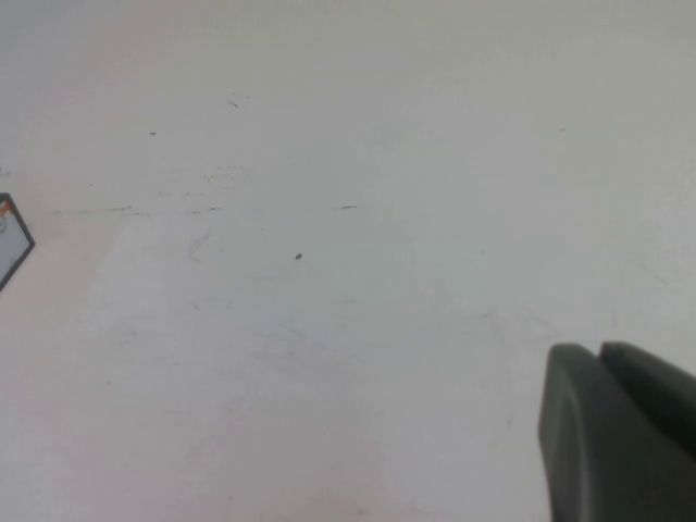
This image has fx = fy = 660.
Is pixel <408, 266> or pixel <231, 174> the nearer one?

It's pixel <408, 266>.

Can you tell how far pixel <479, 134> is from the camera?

About 46.6 cm.

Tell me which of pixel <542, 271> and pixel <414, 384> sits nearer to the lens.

Pixel <414, 384>.

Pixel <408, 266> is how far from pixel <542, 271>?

They're about 7.2 cm apart.

